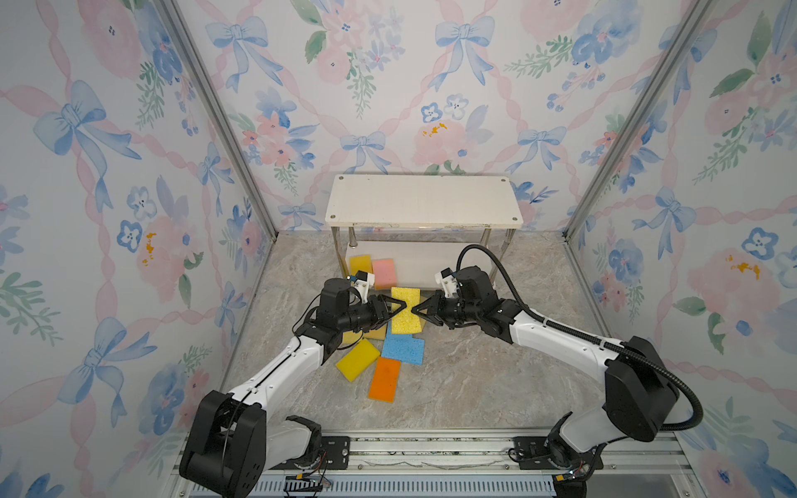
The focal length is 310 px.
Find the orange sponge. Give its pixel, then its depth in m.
(384, 386), 0.855 m
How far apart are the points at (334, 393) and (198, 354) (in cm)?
37.4
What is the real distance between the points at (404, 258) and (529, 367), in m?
0.512
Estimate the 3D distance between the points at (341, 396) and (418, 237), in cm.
64.5
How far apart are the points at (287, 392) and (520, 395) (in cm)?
62.8
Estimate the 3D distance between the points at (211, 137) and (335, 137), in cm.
34.6
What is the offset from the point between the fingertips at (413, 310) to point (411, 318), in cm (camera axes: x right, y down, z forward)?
-0.4, 1.9, -1.6
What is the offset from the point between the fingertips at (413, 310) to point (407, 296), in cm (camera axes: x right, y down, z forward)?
-1.5, -3.6, 1.1
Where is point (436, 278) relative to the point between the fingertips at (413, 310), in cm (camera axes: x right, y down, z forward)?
5.9, -8.5, -0.3
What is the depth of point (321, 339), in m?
0.604
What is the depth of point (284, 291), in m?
1.059
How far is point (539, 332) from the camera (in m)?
0.555
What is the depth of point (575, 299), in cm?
104.4
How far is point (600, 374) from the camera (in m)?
0.472
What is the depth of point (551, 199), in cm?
114.7
